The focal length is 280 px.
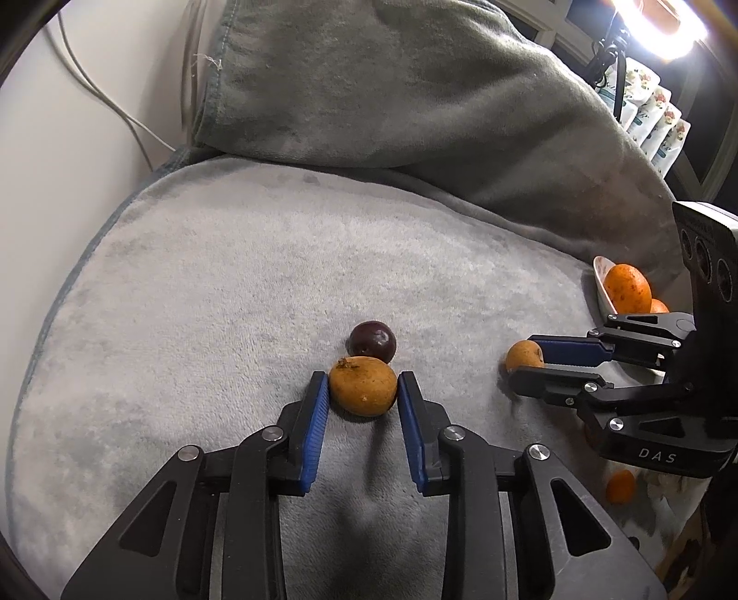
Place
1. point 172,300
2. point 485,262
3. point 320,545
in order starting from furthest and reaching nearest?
point 485,262, point 172,300, point 320,545

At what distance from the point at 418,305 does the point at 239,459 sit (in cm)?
13.2

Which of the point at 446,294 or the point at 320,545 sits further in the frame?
the point at 446,294

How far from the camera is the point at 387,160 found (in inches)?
9.05

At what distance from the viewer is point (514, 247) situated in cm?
25.4

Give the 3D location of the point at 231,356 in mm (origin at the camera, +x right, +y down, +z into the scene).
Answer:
(-61, 23, 120)

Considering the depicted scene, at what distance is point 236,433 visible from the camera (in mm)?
100

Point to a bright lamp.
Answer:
[659,27]

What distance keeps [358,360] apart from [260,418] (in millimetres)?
49

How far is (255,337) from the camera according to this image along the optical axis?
0.424 feet

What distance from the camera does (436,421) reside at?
87 mm

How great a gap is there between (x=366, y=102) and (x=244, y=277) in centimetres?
17.4

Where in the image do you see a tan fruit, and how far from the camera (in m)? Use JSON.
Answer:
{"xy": [362, 387], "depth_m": 0.109}

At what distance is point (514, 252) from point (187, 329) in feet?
0.902

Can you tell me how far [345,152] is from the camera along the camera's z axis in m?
0.222

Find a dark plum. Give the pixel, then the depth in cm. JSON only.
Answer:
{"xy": [372, 341], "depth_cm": 13.2}

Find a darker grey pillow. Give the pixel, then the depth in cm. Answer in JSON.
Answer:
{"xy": [392, 93], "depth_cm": 18.4}

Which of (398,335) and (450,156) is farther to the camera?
(450,156)

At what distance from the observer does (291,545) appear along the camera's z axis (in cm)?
7.7

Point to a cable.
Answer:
[112,106]

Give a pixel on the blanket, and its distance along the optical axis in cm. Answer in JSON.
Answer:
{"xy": [207, 286], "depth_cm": 13.7}

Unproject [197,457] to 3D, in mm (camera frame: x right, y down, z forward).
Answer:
(-48, 43, 63)

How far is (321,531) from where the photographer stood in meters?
0.084
